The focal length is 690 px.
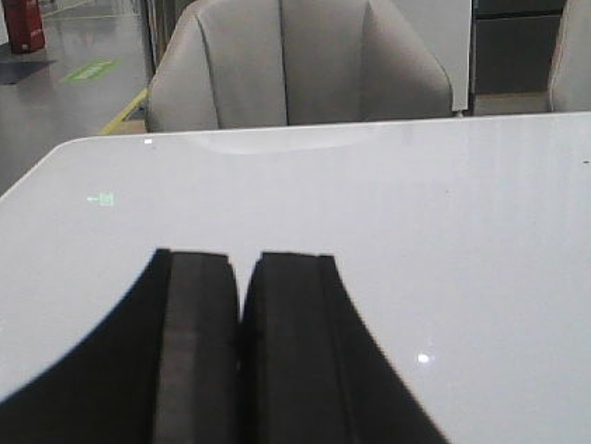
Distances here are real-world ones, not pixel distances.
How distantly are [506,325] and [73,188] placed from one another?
47.7 centimetres

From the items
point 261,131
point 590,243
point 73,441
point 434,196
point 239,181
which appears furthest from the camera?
point 261,131

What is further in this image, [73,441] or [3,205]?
[3,205]

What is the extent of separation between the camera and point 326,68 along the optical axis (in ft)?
3.824

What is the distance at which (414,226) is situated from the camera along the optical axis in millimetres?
620

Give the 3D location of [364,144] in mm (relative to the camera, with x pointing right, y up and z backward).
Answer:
(84, 95, -840)

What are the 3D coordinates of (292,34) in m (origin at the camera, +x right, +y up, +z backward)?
(-0.004, 0.326, -1.175)

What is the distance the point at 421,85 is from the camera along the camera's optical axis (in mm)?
1087

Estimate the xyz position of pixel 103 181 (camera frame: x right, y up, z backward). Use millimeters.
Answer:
(-217, 44, -763)

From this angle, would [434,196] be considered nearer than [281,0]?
Yes

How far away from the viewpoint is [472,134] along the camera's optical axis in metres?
0.849

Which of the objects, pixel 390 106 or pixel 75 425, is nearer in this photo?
pixel 75 425

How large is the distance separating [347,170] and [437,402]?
0.383 m

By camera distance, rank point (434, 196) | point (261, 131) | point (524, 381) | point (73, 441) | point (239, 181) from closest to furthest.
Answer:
point (73, 441) → point (524, 381) → point (434, 196) → point (239, 181) → point (261, 131)

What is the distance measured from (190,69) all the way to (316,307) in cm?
105.3

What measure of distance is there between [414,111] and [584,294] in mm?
633

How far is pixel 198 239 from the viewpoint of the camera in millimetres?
616

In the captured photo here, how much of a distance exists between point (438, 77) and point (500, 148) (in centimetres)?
31.7

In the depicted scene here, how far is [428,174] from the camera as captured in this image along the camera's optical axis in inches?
28.79

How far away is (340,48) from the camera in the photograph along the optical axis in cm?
115.3

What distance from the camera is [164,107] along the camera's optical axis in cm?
105.5

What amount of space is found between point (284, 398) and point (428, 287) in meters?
0.455

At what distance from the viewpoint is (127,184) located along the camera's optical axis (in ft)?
2.463
